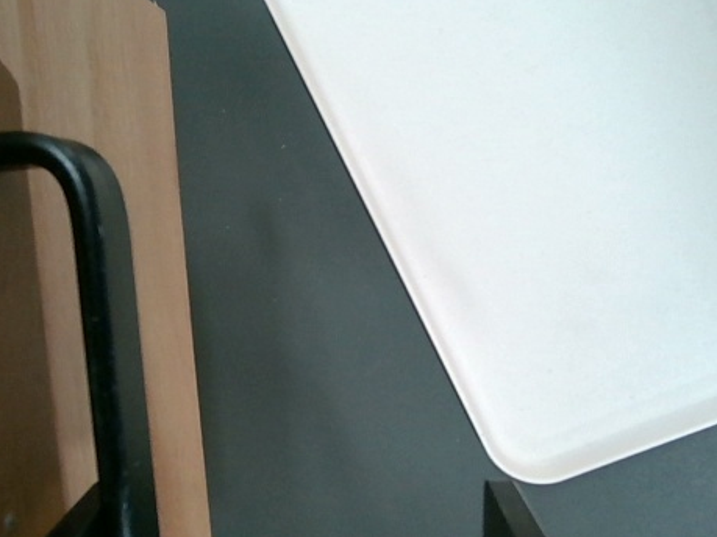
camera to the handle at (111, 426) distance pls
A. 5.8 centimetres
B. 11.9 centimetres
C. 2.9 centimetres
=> B
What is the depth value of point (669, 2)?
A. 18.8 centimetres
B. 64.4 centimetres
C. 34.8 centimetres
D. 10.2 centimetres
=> C
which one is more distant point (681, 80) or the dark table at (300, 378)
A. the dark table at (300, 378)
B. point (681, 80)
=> A
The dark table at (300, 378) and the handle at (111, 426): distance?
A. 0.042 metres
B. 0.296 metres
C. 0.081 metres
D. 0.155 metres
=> B
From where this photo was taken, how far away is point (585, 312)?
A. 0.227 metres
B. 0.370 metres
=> B
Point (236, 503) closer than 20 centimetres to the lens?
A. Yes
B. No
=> B
